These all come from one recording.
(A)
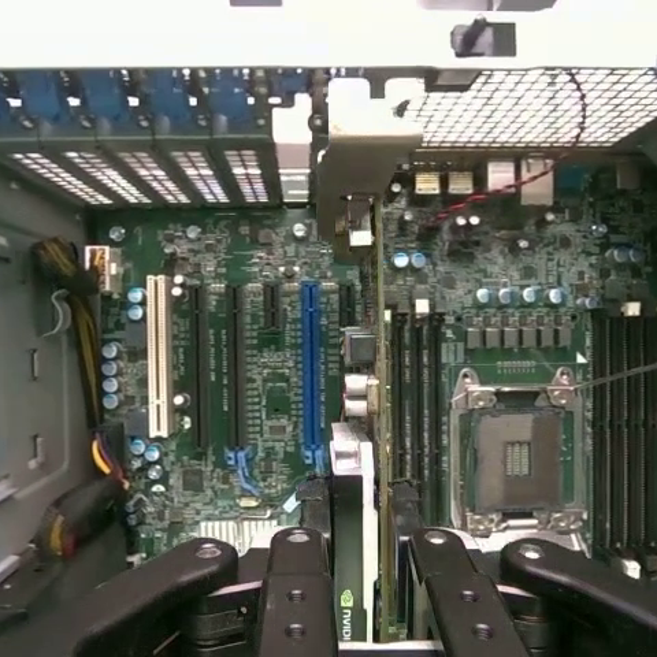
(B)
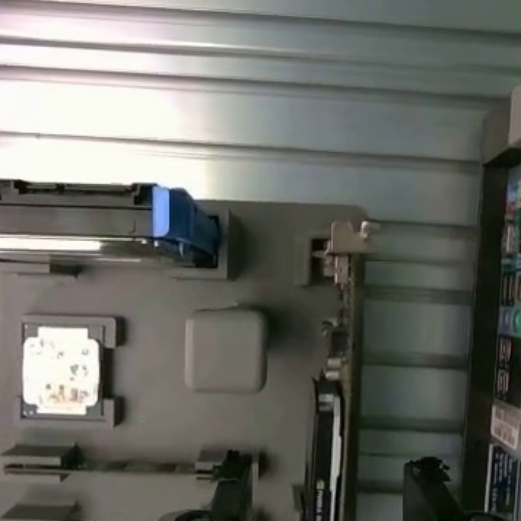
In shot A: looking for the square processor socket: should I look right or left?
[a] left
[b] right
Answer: [b]
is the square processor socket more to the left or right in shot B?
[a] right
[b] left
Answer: [b]
